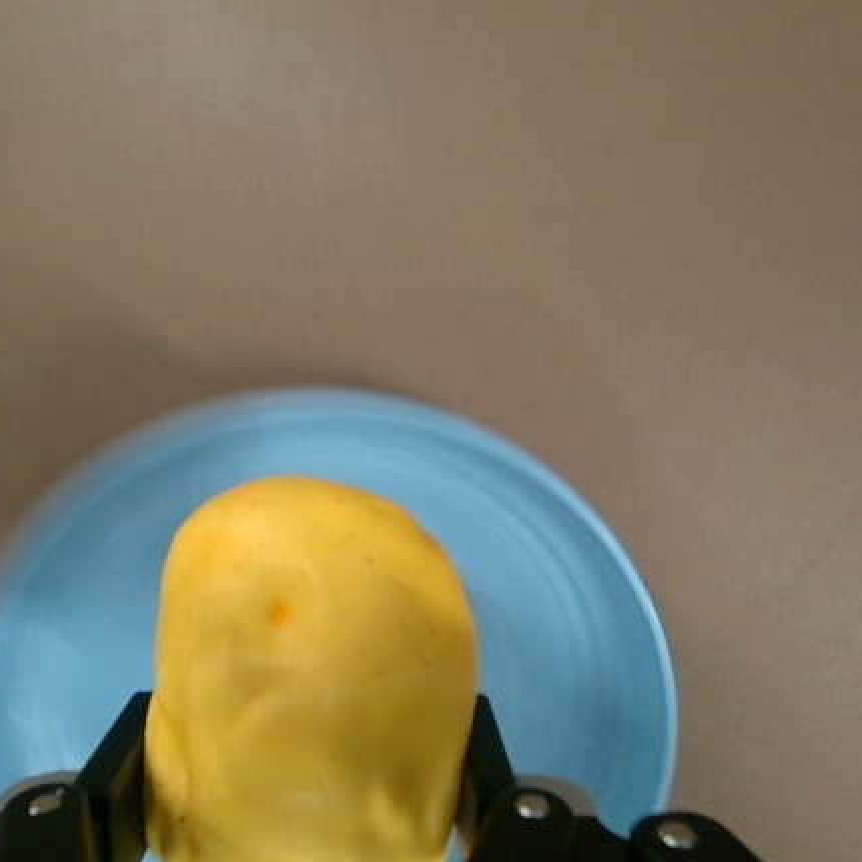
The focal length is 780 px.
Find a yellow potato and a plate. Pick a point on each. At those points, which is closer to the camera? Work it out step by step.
Yellow potato: at (309, 722), depth ≈ 12.0 cm
Plate: at (61, 632), depth ≈ 22.1 cm
Comparison: 12.0 < 22.1
Closer to the camera: yellow potato
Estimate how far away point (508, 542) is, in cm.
22.4
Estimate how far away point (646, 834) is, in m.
0.106
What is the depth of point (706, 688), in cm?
24.5
